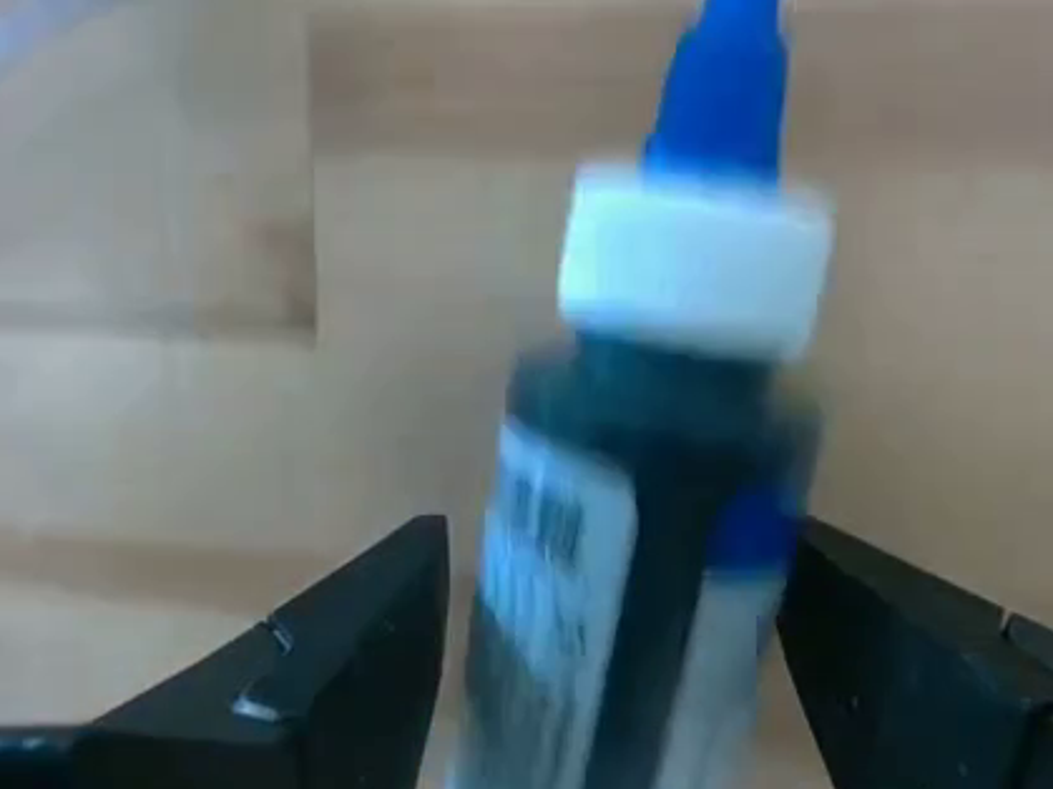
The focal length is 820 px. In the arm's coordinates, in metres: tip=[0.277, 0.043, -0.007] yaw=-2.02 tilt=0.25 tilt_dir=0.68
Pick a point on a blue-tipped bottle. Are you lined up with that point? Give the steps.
Blue-tipped bottle: pixel (659, 438)
Going straight down, the gripper lands at: (630, 561)
Gap right in the picture: about 0.006 m
Gap up in the picture: about 0.024 m
Picture right, in the arm's axes = (cos(yaw), sin(yaw)) = (cos(-2.02), sin(-2.02)) = (-0.434, -0.901)
Picture up, in the arm's axes = (-sin(yaw), cos(yaw)) = (0.901, -0.434)
Move = gap right * picture right + gap up * picture up = 0.006 * (-0.434, -0.901) + 0.024 * (0.901, -0.434) = (0.019, -0.016) m
Goal = tip + move = (0.277, 0.043) + (0.019, -0.016) = (0.296, 0.027) m
Distance to move = sqrt(0.019^2 + (-0.016)^2) = 0.025 m
Lined up (within 0.02 m)? 0.025 >= 0.02, so no
